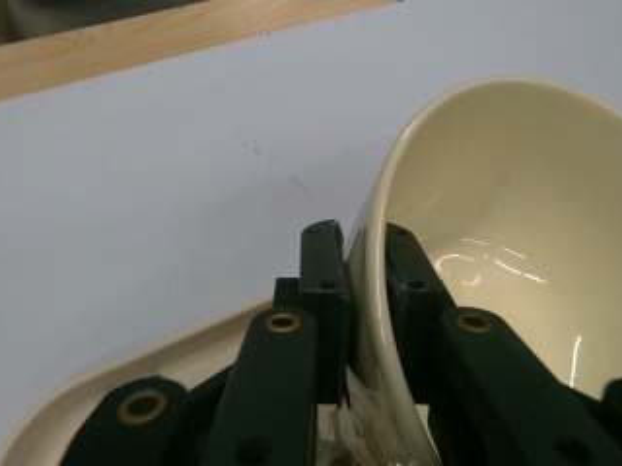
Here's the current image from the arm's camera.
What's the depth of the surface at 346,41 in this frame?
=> 27.4 cm
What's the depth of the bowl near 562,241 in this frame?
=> 13.3 cm
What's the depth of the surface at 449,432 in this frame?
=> 6.2 cm
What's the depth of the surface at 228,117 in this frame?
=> 22.9 cm
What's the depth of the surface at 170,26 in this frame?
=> 31.2 cm
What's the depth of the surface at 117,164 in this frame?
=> 20.7 cm
